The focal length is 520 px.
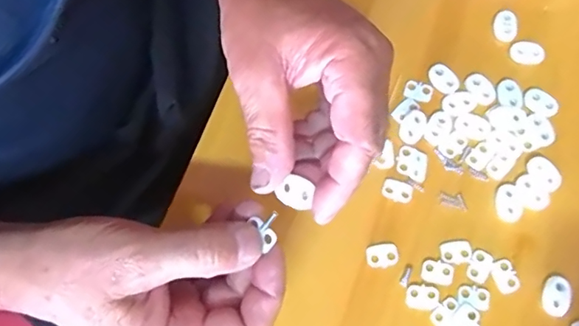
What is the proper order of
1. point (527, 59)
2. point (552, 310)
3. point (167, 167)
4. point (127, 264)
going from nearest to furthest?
point (127, 264) < point (552, 310) < point (527, 59) < point (167, 167)

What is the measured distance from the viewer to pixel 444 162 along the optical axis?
13.24 inches

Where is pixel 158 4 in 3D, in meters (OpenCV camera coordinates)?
(-0.103, -0.125, 0.405)

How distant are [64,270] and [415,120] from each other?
0.730ft

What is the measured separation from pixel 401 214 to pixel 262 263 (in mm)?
111

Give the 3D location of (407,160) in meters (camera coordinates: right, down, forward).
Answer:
(0.076, -0.002, 0.336)

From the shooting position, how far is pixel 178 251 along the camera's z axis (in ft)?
0.774

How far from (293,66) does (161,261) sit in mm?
108

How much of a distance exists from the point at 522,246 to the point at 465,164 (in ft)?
0.198

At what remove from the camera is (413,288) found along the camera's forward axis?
1.035 ft

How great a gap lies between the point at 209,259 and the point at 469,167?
0.606 ft

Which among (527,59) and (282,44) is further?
(527,59)

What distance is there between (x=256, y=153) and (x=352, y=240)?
10.6cm

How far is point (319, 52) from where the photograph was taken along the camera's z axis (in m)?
0.236

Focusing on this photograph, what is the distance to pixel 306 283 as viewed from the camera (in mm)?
320

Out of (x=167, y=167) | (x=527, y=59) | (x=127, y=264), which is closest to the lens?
(x=127, y=264)

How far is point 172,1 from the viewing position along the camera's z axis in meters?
0.410

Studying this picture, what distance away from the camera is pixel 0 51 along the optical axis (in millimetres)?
282

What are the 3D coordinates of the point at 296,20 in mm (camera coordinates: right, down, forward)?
(3, -66, 238)

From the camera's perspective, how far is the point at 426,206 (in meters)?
0.330

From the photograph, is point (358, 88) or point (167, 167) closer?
point (358, 88)

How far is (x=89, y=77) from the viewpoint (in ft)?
1.232

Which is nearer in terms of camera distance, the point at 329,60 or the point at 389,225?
the point at 329,60
